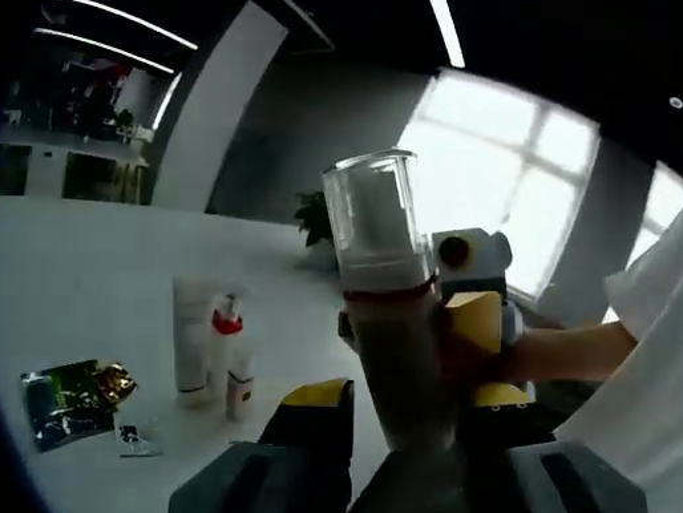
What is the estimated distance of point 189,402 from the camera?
302 millimetres

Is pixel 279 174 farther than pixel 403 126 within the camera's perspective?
Yes

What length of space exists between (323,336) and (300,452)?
586 mm

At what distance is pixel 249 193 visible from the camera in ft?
10.39

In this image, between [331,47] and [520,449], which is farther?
[331,47]

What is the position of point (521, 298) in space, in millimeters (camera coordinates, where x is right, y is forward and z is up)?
(1437, 1918, -343)

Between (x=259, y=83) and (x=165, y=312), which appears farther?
(x=259, y=83)

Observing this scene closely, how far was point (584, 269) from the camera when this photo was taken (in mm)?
1582

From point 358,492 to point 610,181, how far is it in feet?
8.54

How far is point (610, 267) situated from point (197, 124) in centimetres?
382.3

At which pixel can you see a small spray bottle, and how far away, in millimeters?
(229,352), 330 millimeters

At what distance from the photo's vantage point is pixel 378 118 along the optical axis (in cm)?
248.0

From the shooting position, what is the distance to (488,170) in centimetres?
204.8

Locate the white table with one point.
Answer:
[79,266]

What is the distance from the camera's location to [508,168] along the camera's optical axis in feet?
6.43

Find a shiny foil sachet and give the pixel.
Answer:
[72,399]

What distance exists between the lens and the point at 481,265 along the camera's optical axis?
0.623 ft

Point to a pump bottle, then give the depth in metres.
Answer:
(391, 319), 0.079 metres

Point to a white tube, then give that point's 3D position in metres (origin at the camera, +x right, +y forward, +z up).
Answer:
[194,338], at (-0.173, 0.283, -0.090)

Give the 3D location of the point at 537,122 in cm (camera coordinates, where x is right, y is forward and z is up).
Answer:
(162.2, 179.1, 119.2)

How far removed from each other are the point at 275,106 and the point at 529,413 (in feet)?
11.91

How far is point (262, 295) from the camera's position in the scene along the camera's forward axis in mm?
714
